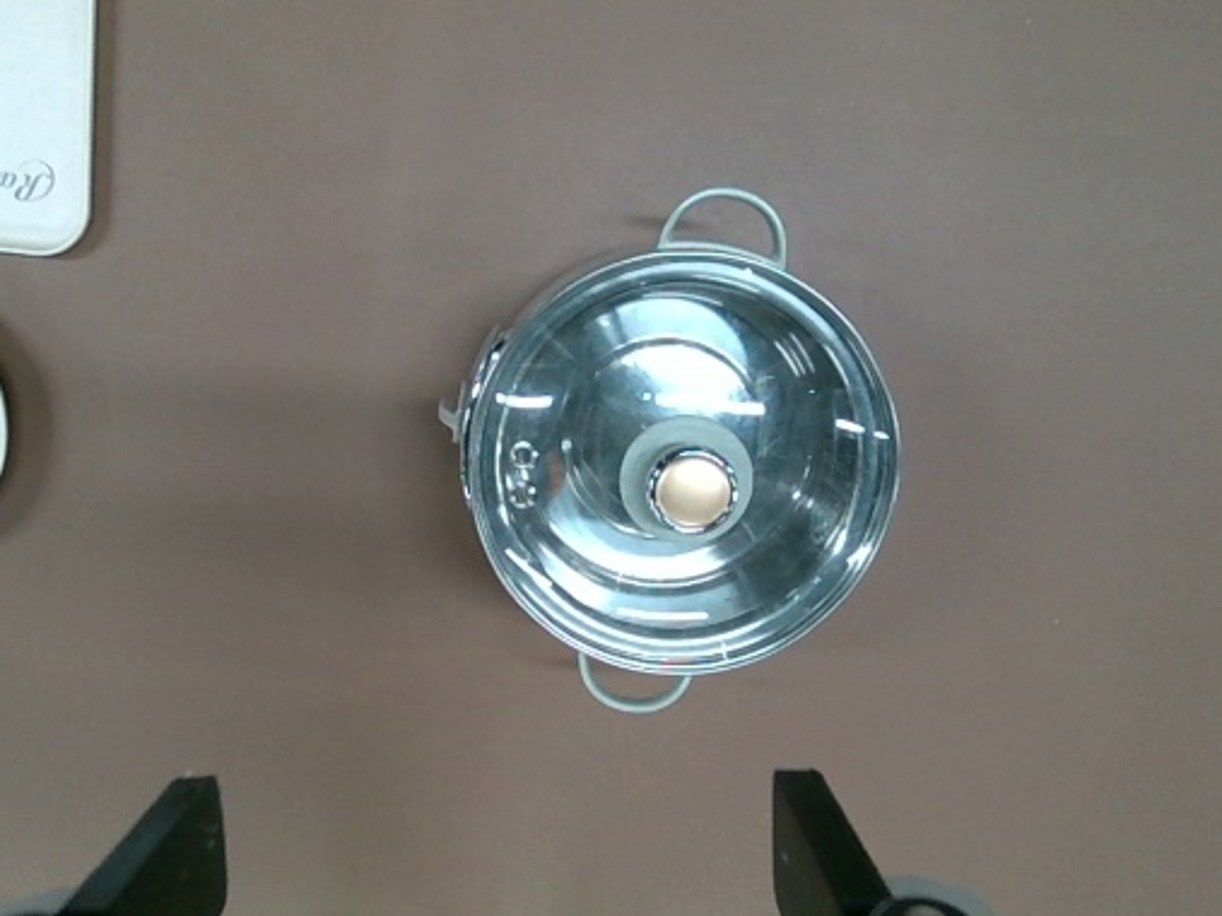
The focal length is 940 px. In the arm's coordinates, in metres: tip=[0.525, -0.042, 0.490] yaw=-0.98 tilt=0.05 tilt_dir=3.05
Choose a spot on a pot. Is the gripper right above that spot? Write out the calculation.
Pot: at (676, 432)
Going straight down, the gripper lands at: (558, 434)
Gap right in the picture ~ 0.064 m
Gap up in the picture ~ 0.018 m
Picture right, in the arm's axes = (cos(yaw), sin(yaw)) = (cos(-0.98), sin(-0.98)) = (0.557, -0.830)
Picture up, in the arm's axes = (-sin(yaw), cos(yaw)) = (0.830, 0.557)
Move = gap right * picture right + gap up * picture up = 0.064 * (0.557, -0.830) + 0.018 * (0.830, 0.557) = (0.051, -0.043) m
Target = tip + move = (0.525, -0.042) + (0.051, -0.043) = (0.576, -0.085) m
Length of the move = sqrt(0.051**2 + (-0.043)**2) = 0.067 m
Lined up (within 0.02 m)? 0.067 >= 0.02, so no
